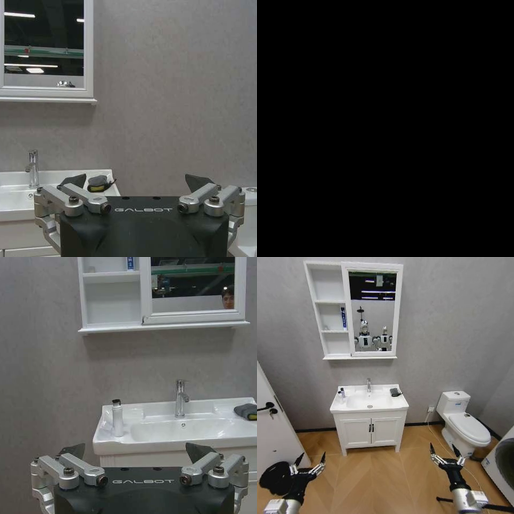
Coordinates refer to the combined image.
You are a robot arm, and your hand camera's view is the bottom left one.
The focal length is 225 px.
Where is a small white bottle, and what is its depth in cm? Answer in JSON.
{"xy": [118, 419], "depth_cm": 87.9}
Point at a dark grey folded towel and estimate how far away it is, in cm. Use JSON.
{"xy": [250, 411], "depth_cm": 101.3}
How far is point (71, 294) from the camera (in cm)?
109.2
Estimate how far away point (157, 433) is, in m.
1.063
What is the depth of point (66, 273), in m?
1.076
